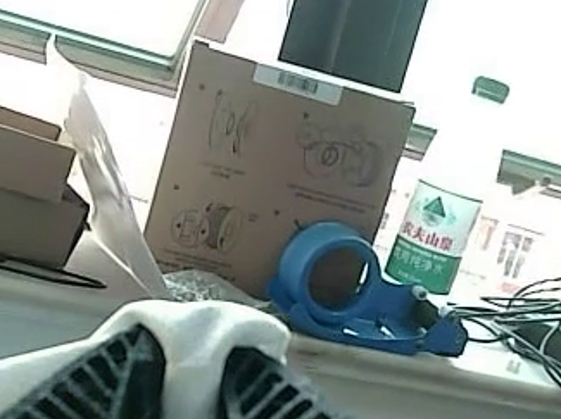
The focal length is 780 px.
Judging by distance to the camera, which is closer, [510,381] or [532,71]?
[510,381]

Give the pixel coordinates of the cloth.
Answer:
(189, 340)

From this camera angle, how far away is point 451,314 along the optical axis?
0.610 m

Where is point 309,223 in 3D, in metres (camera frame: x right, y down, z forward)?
(0.023, 0.011, 0.628)

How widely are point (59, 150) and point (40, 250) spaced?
7.7cm

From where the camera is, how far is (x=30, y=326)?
527 millimetres

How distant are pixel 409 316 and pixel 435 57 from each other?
0.473 metres

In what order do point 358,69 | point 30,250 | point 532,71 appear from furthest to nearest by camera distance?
point 532,71 > point 358,69 > point 30,250

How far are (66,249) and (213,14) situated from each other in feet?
1.587

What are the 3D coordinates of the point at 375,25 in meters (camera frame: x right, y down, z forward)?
(0.082, -0.160, 0.690)

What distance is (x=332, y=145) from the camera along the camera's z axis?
614 millimetres

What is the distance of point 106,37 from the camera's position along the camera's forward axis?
103.1 centimetres

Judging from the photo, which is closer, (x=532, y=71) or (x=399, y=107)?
(x=399, y=107)

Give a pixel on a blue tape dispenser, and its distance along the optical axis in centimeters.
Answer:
(359, 295), 61.8 centimeters

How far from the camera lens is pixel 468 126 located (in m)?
0.648

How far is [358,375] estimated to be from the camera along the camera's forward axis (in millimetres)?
584

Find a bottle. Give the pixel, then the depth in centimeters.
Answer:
(437, 237), 65.6 centimeters

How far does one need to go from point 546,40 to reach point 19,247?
0.715 meters

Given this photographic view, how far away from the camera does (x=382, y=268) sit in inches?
24.72

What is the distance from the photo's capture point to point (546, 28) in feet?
3.190
